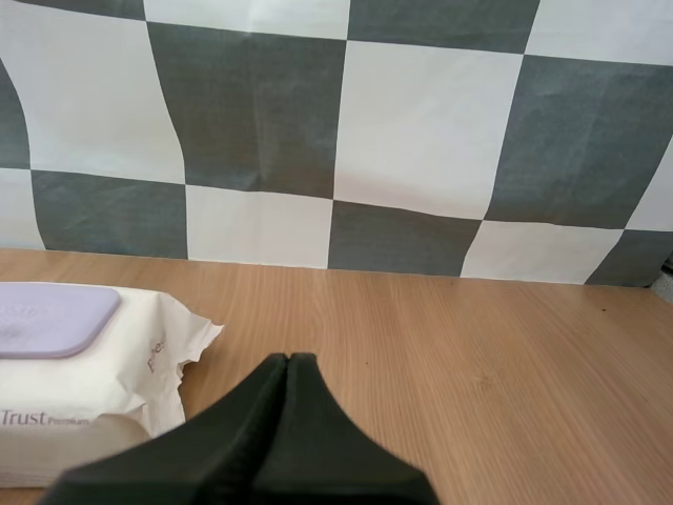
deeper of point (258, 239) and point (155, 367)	point (258, 239)
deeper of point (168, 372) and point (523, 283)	point (523, 283)
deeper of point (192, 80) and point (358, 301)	point (358, 301)
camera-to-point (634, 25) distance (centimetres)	34.9
